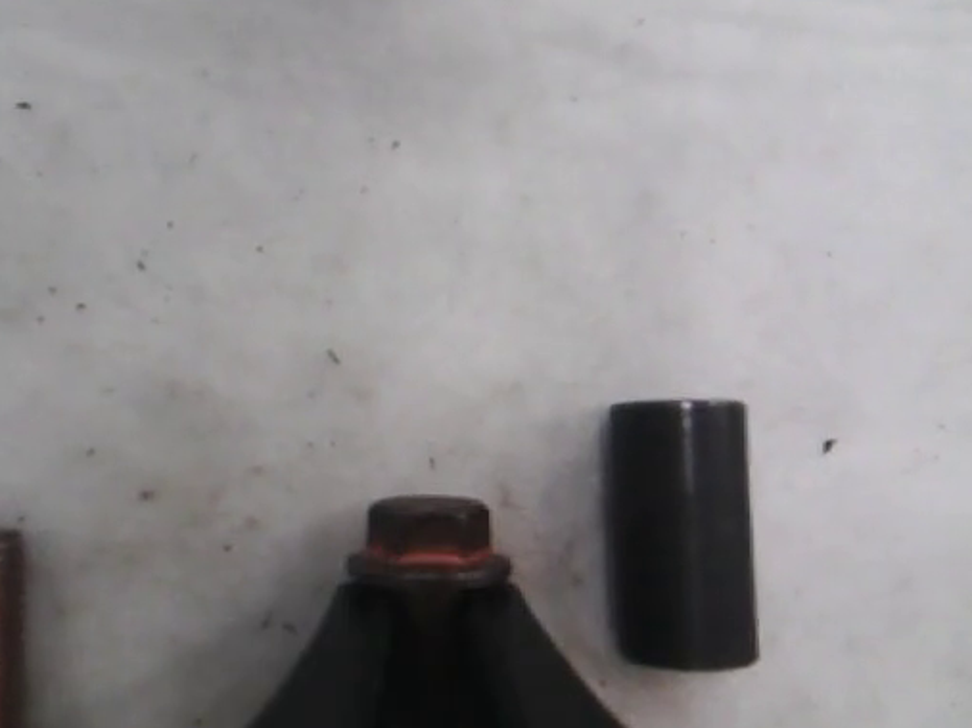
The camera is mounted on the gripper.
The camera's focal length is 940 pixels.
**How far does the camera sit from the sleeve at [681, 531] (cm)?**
about 11.8 cm

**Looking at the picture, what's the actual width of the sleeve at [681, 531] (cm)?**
about 1.9 cm

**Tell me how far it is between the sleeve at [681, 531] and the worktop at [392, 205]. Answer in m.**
about 0.057 m

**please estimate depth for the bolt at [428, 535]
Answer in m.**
about 0.110 m

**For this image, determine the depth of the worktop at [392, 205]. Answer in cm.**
about 12.7 cm

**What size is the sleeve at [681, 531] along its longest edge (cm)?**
about 3.4 cm

